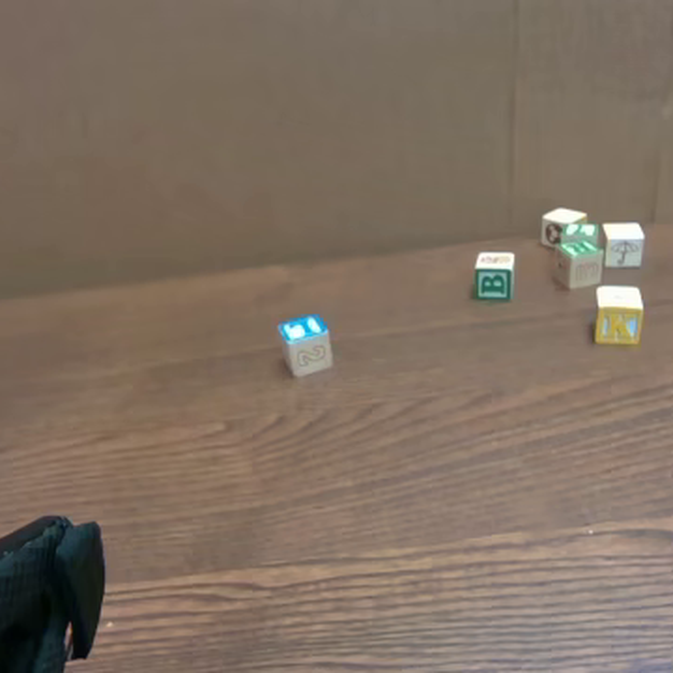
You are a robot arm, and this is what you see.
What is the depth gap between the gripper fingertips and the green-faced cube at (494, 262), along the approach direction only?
41.0 centimetres ahead.
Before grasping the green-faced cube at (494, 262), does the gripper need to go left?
no
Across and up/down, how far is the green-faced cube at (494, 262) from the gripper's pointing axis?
Move 9.9 centimetres right and 9.3 centimetres down.
